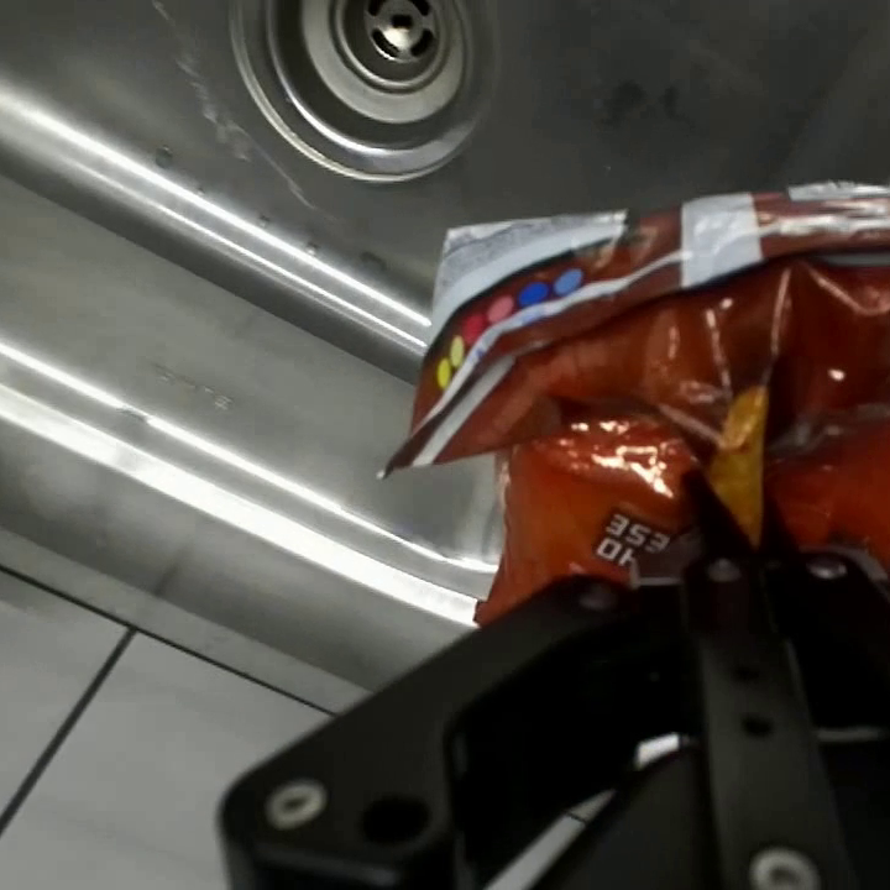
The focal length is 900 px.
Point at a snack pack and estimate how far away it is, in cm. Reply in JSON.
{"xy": [724, 335], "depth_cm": 13.1}
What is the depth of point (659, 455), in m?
0.144
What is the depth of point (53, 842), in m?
0.395
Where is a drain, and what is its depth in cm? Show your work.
Location: (367, 69)
Endpoints: (251, 89), (487, 89)
Span in the image = 487 − 251 = 236 px
Physical span ≈ 10.9 cm
Distance from the camera = focal length × physical span ÷ span in the image = 900 × 10.9 ÷ 236 = 41.6 cm
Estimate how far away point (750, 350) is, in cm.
13.1
